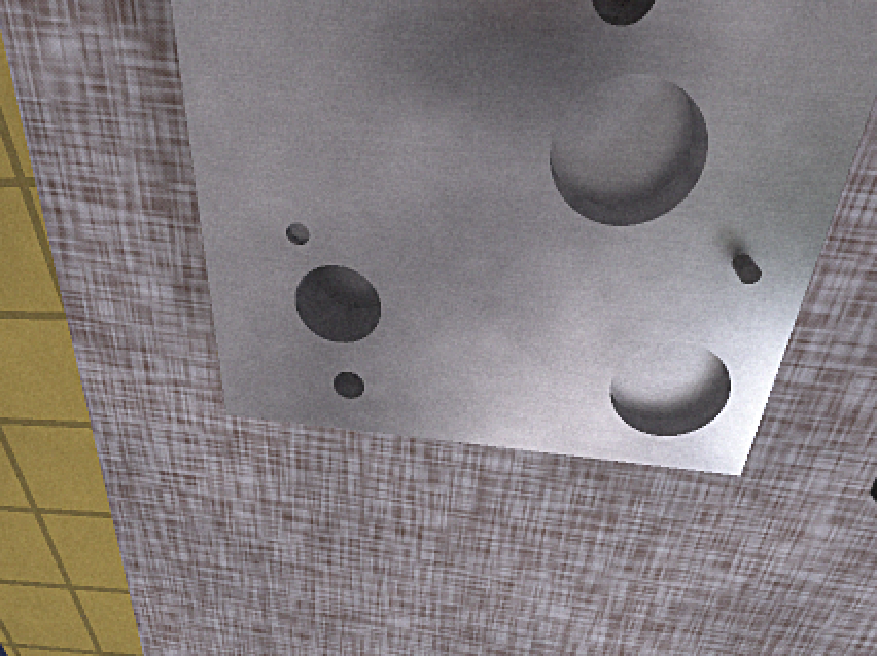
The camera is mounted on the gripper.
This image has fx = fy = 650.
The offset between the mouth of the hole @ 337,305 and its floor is 1 inch.
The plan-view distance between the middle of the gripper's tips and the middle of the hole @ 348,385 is 4 inches.
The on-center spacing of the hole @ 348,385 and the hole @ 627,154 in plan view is 5 inches.
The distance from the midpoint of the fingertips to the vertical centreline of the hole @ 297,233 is 3 inches.
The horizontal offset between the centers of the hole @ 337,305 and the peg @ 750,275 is 5 inches.
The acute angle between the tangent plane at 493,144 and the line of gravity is 90°.
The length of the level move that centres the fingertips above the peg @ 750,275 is 3 inches.
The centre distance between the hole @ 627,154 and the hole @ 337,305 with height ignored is 4 inches.
